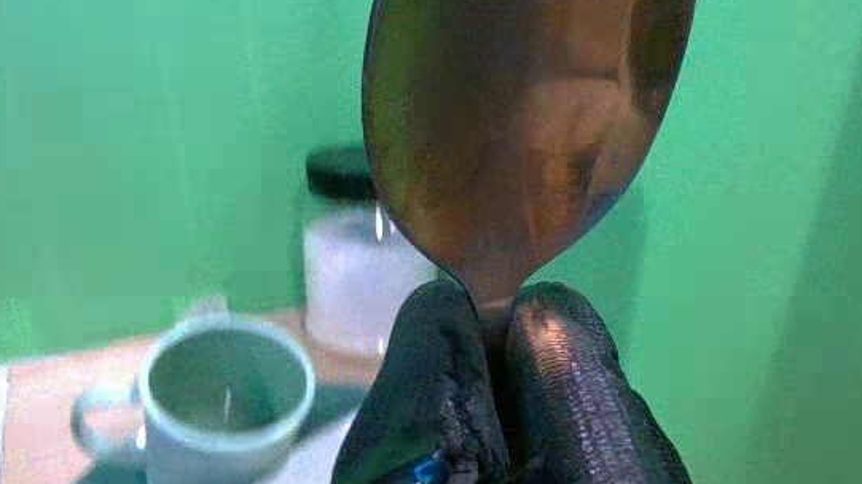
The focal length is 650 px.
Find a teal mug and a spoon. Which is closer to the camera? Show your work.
Teal mug: pixel (225, 386), depth ~ 32.2 cm
Spoon: pixel (532, 8), depth ~ 7.9 cm
Compare the depths: 7.9 < 32.2
Closer to the camera: spoon
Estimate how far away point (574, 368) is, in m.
0.07
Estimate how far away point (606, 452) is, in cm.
6.1
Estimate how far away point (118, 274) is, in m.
0.46
